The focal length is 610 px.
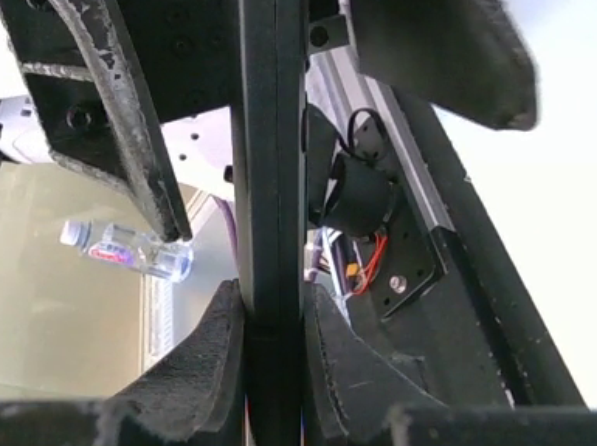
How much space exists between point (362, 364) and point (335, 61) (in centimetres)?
63.9

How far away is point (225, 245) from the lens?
2.680 ft

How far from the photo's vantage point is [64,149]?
15.7 cm

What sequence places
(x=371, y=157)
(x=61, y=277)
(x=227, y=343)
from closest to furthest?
1. (x=227, y=343)
2. (x=371, y=157)
3. (x=61, y=277)

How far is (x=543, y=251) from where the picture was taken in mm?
395

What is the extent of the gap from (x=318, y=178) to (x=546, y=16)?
20.9cm

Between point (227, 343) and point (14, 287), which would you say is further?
point (14, 287)

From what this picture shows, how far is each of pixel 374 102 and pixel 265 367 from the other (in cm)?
51.7

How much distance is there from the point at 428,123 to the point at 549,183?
0.16 metres

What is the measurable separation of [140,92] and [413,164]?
424mm

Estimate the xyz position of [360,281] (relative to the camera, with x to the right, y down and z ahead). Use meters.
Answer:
(0.054, 0.051, 0.530)

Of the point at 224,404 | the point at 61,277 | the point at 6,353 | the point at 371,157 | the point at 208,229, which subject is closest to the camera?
the point at 224,404

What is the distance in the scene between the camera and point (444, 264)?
0.46m

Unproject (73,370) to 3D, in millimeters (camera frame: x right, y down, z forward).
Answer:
(-537, 354, 1429)

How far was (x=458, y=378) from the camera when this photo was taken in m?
0.42

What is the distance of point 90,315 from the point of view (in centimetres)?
148.8

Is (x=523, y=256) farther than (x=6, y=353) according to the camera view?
No

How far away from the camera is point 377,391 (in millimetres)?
82

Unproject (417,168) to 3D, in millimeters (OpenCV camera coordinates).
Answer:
(103, -48, 527)

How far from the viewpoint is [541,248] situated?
39.7 cm

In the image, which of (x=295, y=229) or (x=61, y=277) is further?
(x=61, y=277)

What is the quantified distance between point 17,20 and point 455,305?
1.203ft

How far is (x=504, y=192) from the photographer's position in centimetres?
43.7
